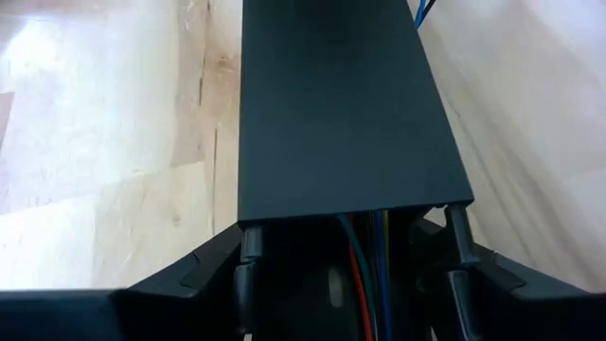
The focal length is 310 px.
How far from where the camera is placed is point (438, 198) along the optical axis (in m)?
0.07

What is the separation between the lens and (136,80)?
6.31 inches

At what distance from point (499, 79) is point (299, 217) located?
138mm

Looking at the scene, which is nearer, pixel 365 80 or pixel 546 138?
pixel 365 80

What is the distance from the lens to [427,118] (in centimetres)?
8.1

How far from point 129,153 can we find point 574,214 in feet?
0.61

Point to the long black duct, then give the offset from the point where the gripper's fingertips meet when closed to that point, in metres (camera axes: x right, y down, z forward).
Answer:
[342,113], offset (0.000, -0.035, -0.027)

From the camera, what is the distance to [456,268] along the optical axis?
0.07m

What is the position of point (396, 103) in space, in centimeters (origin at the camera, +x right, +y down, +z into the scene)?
(2.5, -1.9, 8.3)

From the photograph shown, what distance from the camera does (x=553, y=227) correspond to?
0.12 meters

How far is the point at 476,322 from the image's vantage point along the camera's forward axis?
0.216 ft

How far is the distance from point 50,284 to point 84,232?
21mm

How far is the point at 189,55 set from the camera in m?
0.17

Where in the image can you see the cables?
(382,265)

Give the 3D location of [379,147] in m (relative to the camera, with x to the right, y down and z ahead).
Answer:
(0.019, -0.007, 0.078)

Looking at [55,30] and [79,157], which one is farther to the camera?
[55,30]

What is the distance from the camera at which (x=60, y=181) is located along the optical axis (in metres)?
0.13

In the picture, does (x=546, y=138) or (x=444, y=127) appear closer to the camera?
(x=444, y=127)

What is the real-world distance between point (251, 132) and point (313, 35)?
3.8 cm
